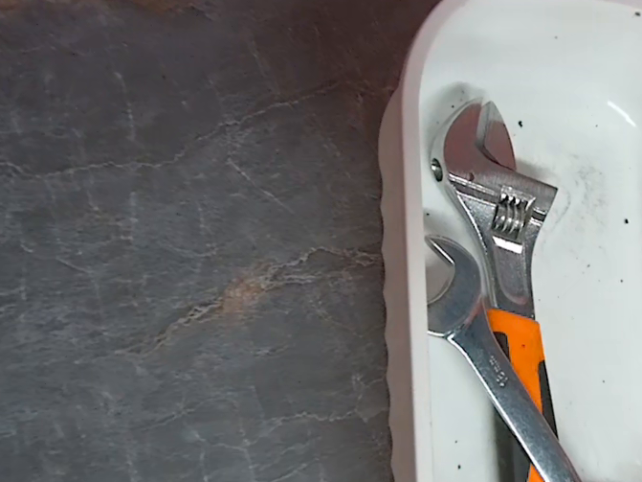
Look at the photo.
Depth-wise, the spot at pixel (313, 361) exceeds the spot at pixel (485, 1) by 4.2 centimeters.
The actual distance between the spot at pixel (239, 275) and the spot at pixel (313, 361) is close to 4.0 centimeters.
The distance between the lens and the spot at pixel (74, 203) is 24.5 centimeters.
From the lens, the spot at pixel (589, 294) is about 28.1 centimeters away.
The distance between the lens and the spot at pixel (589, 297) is 28.1 centimeters.
